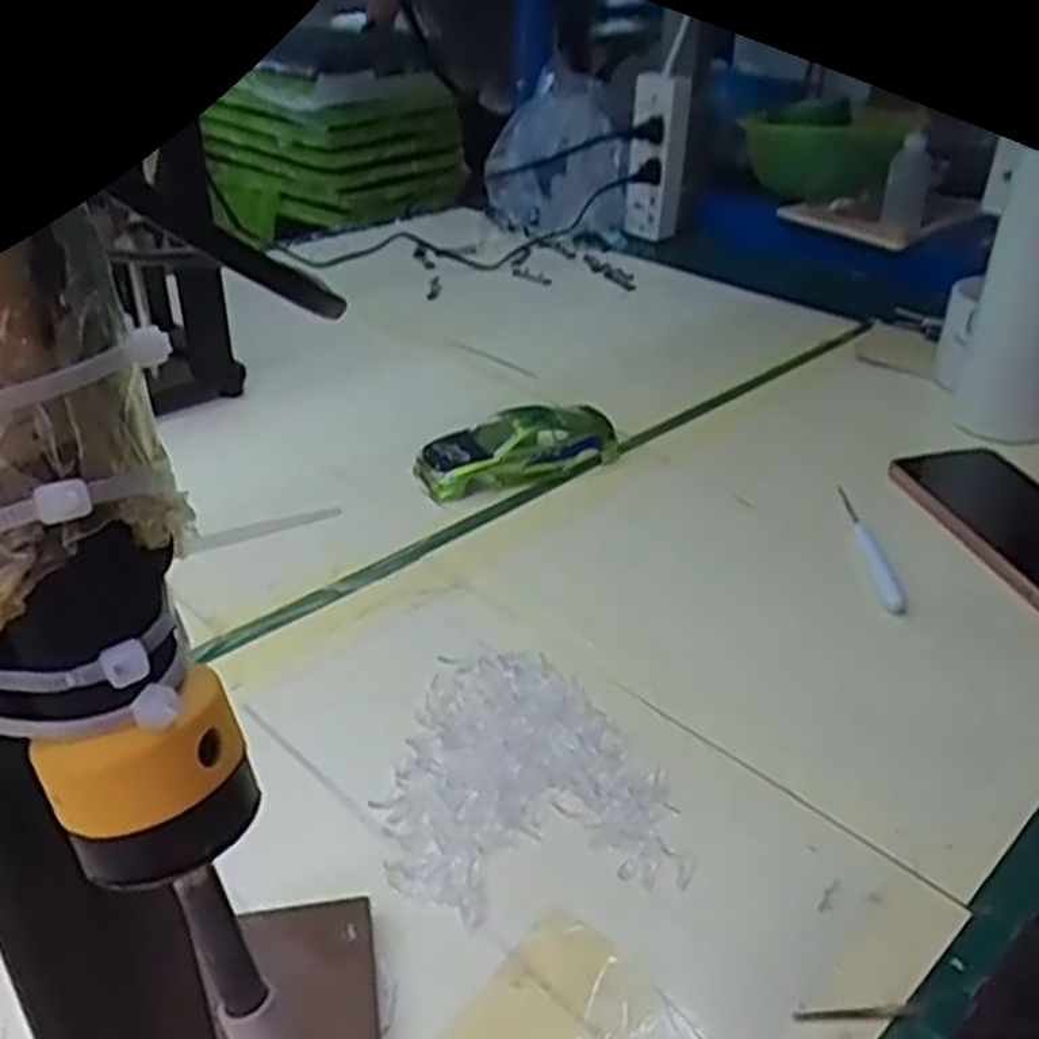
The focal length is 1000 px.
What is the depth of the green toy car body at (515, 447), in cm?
64.6
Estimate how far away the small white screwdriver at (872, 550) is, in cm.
58.0
